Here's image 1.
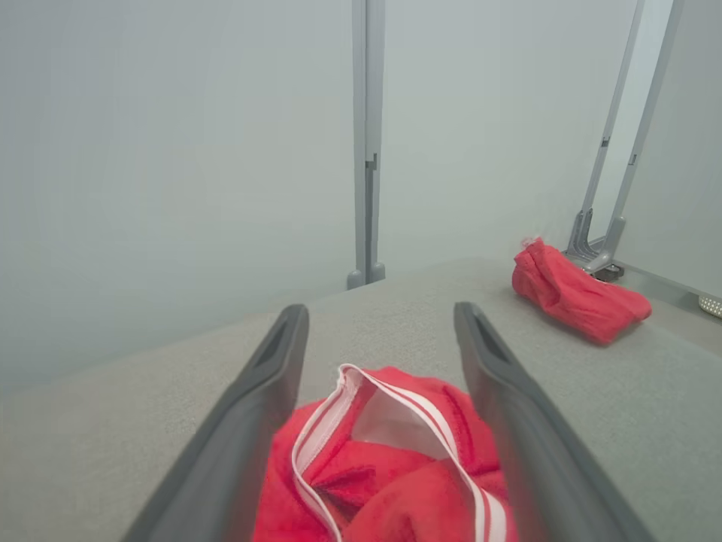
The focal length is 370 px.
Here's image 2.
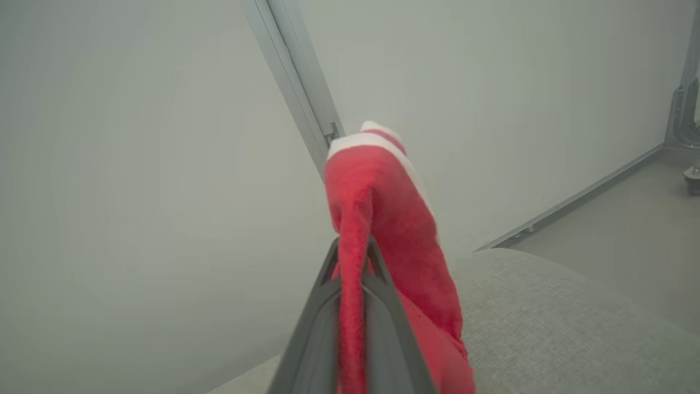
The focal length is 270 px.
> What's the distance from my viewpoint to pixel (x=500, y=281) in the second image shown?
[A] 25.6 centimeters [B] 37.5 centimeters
[A] 25.6 centimeters
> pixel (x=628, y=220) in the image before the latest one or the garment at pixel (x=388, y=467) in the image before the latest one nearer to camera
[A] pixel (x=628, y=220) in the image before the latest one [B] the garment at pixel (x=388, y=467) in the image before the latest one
[B] the garment at pixel (x=388, y=467) in the image before the latest one
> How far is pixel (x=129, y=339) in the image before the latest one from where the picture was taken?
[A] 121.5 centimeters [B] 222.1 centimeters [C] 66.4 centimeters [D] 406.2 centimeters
[C] 66.4 centimeters
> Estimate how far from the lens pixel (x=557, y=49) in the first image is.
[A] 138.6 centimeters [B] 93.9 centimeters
[B] 93.9 centimeters
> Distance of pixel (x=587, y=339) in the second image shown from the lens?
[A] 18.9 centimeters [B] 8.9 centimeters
[A] 18.9 centimeters
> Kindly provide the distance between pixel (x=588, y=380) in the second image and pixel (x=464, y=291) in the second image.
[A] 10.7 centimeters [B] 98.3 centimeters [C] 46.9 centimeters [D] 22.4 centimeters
[A] 10.7 centimeters
